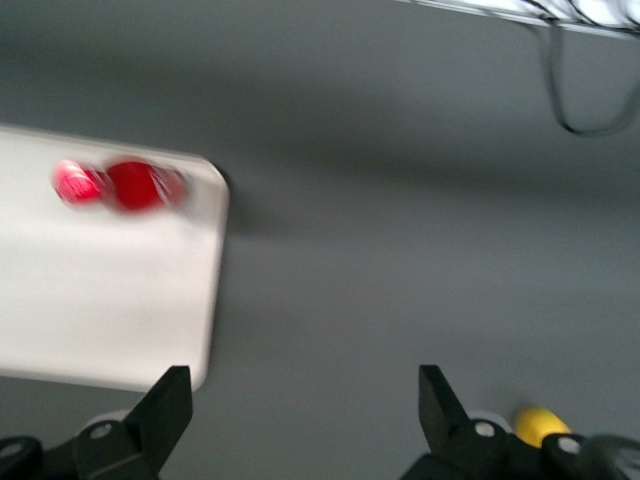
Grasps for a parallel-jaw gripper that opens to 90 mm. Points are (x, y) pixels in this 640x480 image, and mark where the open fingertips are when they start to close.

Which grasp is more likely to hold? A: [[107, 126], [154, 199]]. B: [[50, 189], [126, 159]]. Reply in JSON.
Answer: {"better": "B", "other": "misses"}

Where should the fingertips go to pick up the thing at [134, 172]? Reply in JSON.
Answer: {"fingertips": [[108, 157], [110, 217]]}

